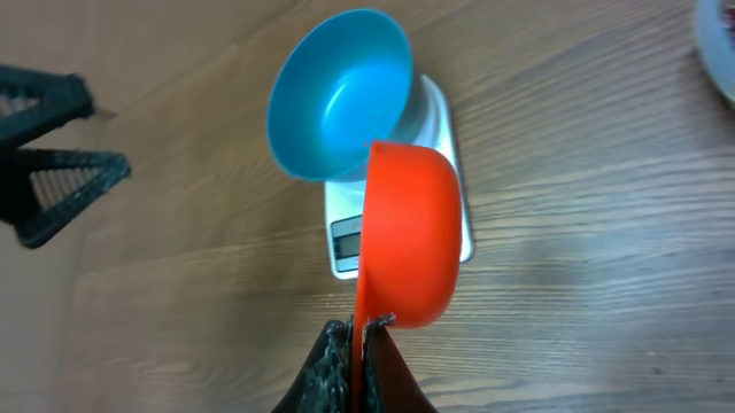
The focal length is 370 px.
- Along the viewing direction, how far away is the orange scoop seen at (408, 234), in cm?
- It's 9.7 cm away.
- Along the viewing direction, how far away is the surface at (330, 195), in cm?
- It's 41.9 cm away.
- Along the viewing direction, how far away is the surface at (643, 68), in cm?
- It's 29.8 cm away.
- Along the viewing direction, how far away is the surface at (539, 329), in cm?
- It's 29.7 cm away.
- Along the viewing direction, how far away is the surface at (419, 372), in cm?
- It's 34.3 cm away.
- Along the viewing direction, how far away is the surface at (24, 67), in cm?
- It's 71.1 cm away.
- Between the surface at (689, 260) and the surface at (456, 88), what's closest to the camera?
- That would be the surface at (689, 260).
